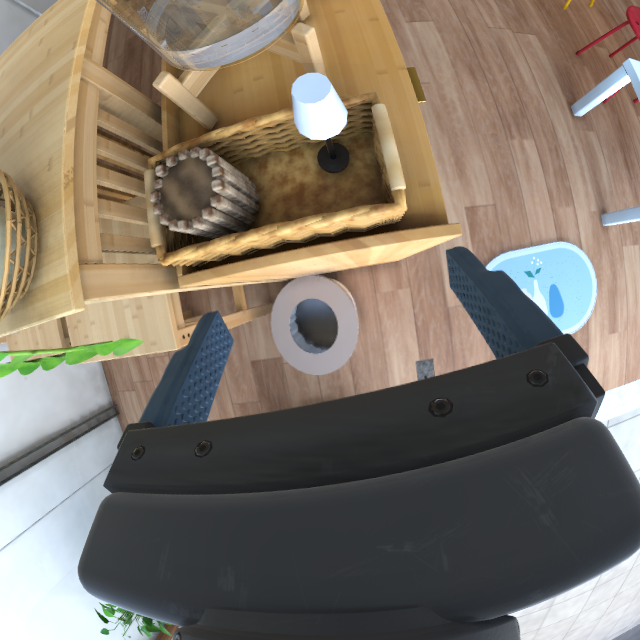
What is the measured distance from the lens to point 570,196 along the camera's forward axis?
39.87 inches

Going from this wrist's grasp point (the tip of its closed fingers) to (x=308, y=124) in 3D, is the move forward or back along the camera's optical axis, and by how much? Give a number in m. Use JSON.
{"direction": "forward", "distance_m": 0.108}

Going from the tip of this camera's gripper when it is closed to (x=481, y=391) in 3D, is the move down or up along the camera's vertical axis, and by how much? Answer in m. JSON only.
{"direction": "down", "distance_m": 0.024}

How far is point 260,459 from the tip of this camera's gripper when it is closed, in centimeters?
10.2

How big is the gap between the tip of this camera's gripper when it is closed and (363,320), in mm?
1071

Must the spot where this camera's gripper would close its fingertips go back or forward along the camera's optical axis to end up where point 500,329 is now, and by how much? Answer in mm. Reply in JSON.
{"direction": "back", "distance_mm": 59}

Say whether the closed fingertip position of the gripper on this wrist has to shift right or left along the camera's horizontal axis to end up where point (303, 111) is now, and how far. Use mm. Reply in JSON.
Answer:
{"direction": "left", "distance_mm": 20}

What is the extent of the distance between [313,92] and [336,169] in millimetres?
180

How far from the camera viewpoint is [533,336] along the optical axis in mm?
78

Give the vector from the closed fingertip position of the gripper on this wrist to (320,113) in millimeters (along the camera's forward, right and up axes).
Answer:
(90, -5, 167)

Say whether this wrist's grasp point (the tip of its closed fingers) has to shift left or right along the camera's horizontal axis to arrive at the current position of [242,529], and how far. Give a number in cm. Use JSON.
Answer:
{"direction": "left", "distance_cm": 1.9}

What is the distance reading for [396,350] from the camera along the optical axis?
120.9cm

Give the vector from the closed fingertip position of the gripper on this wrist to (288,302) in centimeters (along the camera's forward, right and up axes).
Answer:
(77.8, -9.6, 3.9)

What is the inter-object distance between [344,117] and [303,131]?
0.04 metres

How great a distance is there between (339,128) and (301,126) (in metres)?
0.04

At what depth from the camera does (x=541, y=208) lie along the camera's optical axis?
1045 mm

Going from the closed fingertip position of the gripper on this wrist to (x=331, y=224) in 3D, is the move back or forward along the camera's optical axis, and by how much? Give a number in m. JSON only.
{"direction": "forward", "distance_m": 0.179}

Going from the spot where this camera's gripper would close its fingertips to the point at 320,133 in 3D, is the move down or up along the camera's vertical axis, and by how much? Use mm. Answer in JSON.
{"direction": "up", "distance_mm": 165}

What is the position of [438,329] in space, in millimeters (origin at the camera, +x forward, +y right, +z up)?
(1176, 446, -36)

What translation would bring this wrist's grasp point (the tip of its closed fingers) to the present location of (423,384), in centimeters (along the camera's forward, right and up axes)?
(-8.9, 1.5, -2.4)
